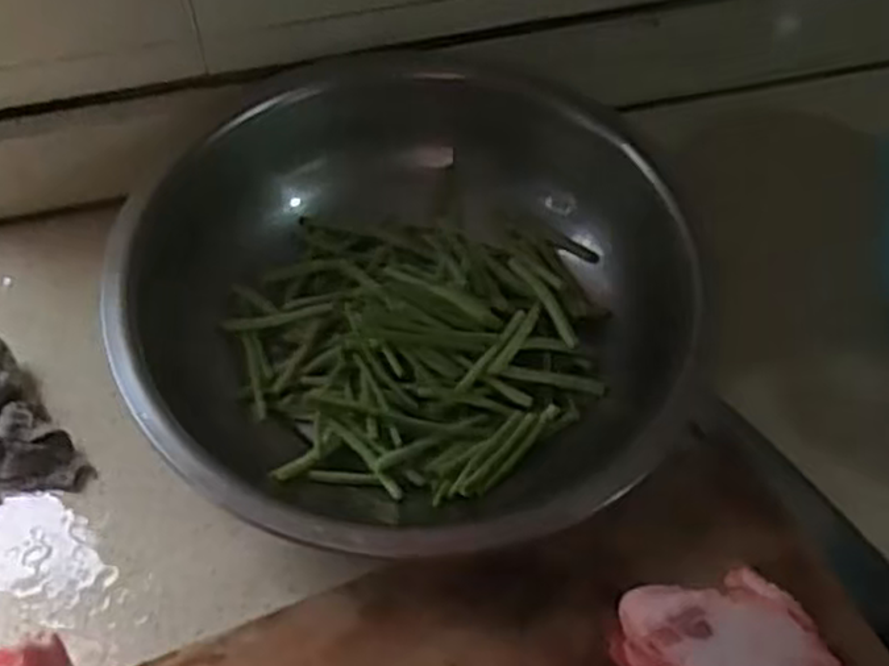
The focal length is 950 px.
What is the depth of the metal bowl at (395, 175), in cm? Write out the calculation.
Endpoints: (101, 298), (705, 298)
Actual span ≈ 32.3 cm
Span in the image = 705 - 101 = 604 px
Depth = focal length * actual span / span in the image = 950 * 32.3 / 604 = 50.8 cm
